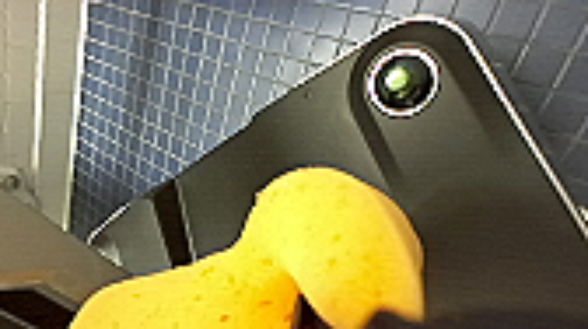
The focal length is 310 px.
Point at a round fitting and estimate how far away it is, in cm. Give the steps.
Pixel: (404, 71)
Edges: (369, 80), (435, 80)
Apparent span = 435 - 369 = 66 px
True span ≈ 5.0 cm
Distance = focal length * true span / apparent span = 310 * 5.0 / 66 = 23.5 cm
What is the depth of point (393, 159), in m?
0.257
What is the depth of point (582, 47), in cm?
38.7
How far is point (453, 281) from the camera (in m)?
0.235
